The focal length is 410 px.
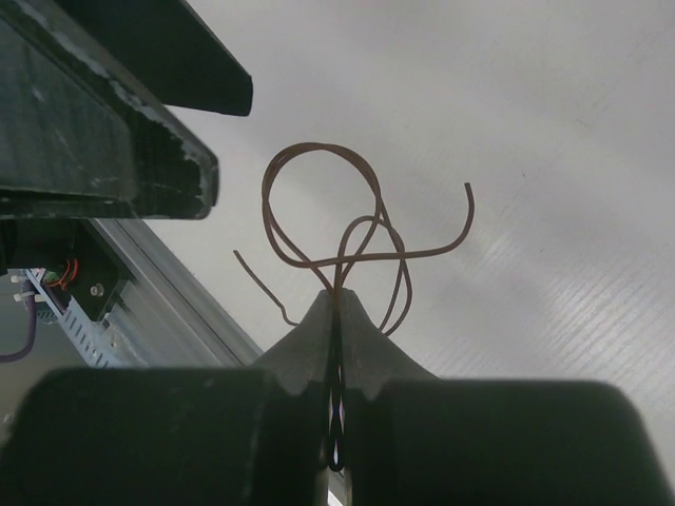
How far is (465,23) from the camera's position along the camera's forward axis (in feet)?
0.918

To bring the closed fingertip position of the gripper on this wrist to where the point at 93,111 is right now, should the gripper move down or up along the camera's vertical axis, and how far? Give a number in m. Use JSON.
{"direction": "up", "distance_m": 0.042}

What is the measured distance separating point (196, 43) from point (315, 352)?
11.3 cm

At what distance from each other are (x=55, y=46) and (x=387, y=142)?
258 mm

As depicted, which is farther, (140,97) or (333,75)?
(333,75)

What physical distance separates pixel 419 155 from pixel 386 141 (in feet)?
0.090

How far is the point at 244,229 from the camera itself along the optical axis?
35.6cm

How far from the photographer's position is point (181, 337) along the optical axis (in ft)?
1.259

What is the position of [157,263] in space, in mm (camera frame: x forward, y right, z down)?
(400, -177, 4)

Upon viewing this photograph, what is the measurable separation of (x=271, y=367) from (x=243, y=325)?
284 millimetres

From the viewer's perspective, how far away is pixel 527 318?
0.259 m

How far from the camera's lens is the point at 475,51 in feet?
0.907

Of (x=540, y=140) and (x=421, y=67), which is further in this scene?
(x=421, y=67)

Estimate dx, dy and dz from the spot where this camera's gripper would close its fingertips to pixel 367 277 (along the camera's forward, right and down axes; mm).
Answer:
(156, 23, -3)

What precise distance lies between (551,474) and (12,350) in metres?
0.646

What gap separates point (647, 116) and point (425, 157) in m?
0.129

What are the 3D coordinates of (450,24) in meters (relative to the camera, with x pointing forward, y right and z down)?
(0.284, 0.078, -0.163)

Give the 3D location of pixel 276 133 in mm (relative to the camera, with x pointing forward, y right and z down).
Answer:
(343, -52, -105)

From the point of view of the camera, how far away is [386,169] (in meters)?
0.301

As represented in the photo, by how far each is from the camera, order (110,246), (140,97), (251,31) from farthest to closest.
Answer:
(110,246), (251,31), (140,97)

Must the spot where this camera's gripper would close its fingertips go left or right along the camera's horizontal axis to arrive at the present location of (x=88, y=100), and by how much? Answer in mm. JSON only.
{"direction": "left", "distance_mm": 40}

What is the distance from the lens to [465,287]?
0.904 ft

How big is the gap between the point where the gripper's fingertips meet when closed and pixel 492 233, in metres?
0.161

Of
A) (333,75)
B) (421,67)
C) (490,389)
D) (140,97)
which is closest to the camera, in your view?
(490,389)

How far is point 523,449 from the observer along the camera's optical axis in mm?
30

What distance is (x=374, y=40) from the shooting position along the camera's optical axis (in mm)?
308

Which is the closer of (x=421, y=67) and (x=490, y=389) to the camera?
(x=490, y=389)
